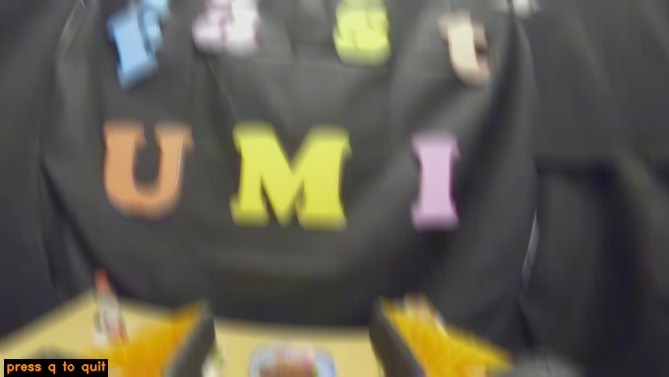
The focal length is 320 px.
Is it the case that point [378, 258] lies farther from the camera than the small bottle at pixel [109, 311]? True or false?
True.
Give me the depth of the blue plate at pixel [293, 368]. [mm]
It's about 616 millimeters away.
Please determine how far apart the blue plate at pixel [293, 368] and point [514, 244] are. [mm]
Roughly 861 millimeters in a straight line.
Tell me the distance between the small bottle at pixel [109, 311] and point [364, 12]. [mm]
roughly 1311 millimeters
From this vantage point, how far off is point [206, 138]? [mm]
I'd say 921 millimeters.
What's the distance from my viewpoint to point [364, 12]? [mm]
The camera is 976 millimeters from point [364, 12].
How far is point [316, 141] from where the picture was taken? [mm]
That's 963 millimeters.
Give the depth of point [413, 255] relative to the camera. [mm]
Point [413, 255] sits about 994 millimeters away.
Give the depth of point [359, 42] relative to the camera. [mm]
Estimated at 976 millimeters.
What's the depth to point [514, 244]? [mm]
Approximately 993 millimeters.
